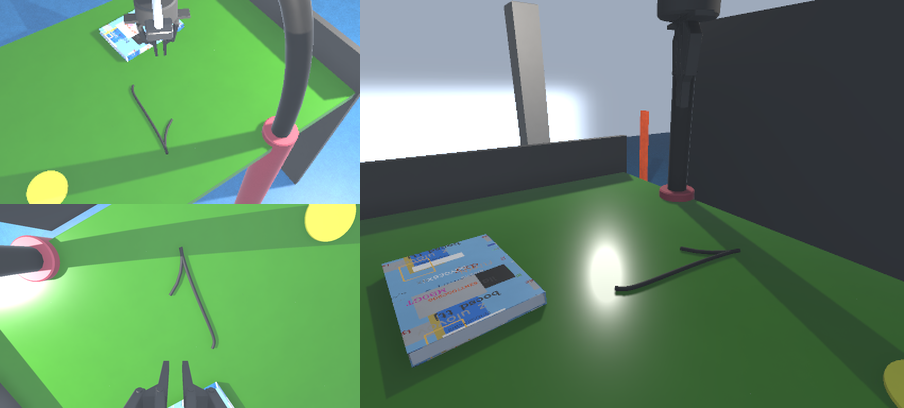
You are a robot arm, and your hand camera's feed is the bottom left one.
lateral/vertical alignment correction for the coaster
A. 299 mm right, 167 mm down
B. 299 mm left, 167 mm down
C. 299 mm right, 167 mm up
D. 299 mm left, 167 mm up
C.
how much further does the gripper need to advance to be level with the coaster
A. 233 mm
B. 143 mm
A.
